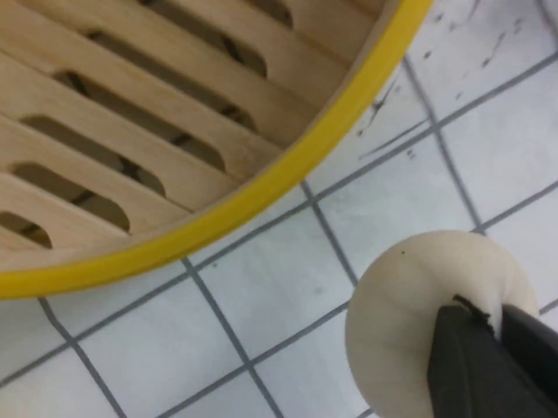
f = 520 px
**Can you tell how far pixel 135,259 is from the camera? Measure in inches. Roughly is fine.**
5 inches

**Give me the depth of pixel 348,60. Measure in inches. Roughly is fine.**
6 inches

**What is the distance between the camera and pixel 41,378? Measure in inches. Roughly is fine.**
7 inches

**Tell me the distance from the viewpoint to pixel 42,288. Measure in inches. Roughly is fine.**
5 inches

**Which is the more distant of pixel 280,212 and pixel 332,29?**
pixel 280,212

